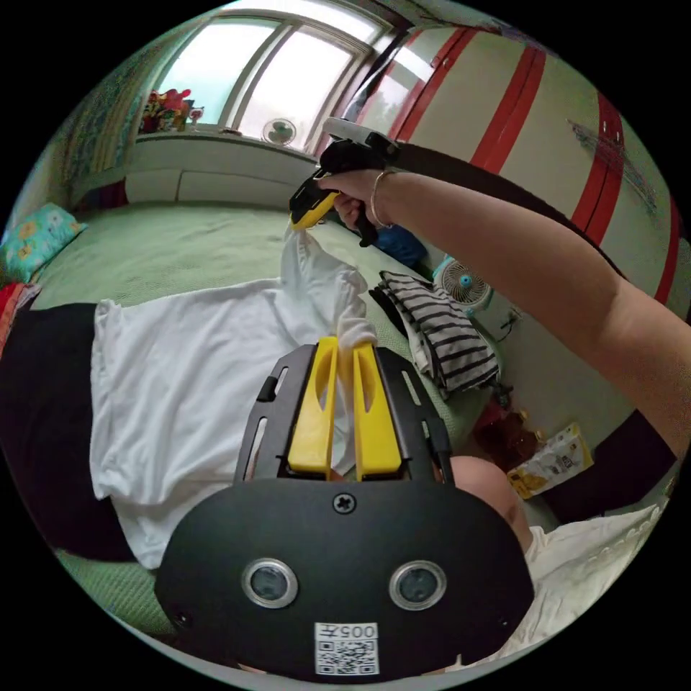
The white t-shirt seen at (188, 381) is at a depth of 256 mm.
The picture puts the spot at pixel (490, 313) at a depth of 1155 mm.
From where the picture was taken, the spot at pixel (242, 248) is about 625 mm away.
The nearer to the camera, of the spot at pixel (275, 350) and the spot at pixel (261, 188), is the spot at pixel (275, 350).
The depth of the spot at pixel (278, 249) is 723 mm.
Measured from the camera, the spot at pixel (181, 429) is 209 mm away.
